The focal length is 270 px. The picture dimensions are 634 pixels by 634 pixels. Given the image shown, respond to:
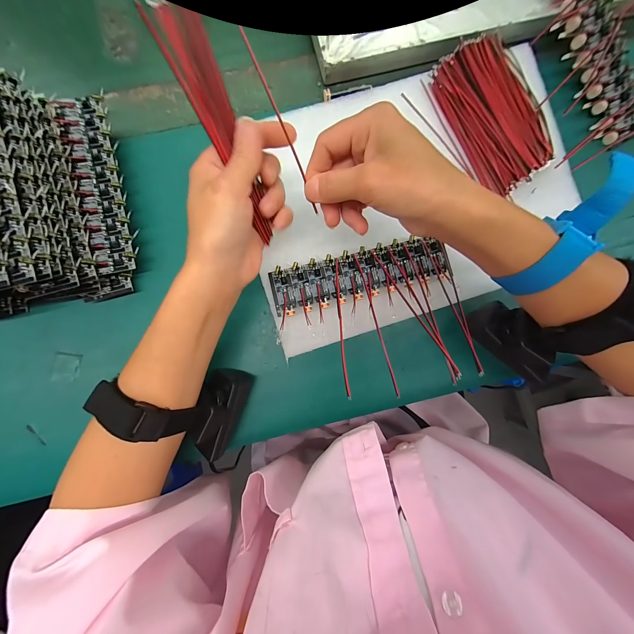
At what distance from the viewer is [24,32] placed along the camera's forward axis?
27.4 centimetres

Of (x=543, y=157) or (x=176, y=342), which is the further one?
(x=543, y=157)

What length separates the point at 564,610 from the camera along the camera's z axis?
0.13 metres

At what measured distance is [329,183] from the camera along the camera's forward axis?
167 mm

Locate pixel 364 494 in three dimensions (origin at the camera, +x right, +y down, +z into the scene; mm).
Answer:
(34, 127, 191)

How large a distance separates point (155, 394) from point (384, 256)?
21.2 centimetres

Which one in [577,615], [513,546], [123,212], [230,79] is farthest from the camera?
[230,79]

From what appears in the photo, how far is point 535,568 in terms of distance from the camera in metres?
0.15

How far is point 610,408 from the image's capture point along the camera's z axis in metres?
0.19

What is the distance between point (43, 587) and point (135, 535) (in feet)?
0.15

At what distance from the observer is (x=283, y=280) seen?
238mm

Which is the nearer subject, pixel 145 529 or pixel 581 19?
pixel 145 529

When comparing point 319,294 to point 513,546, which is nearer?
point 513,546

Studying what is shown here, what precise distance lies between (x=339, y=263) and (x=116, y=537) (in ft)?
0.81

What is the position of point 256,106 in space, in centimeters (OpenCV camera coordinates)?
(-6.0, -20.6, 26.1)

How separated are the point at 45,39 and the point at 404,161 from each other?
0.41 metres

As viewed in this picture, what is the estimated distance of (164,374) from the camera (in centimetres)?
17.6

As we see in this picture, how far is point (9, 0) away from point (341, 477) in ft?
1.89

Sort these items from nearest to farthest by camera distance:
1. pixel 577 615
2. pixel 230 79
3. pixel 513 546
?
pixel 577 615 → pixel 513 546 → pixel 230 79

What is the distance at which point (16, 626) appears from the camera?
0.464ft

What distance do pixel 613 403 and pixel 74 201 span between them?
44.6cm

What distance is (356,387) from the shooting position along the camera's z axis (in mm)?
263

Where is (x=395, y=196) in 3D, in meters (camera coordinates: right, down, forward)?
(0.044, -0.068, 0.150)
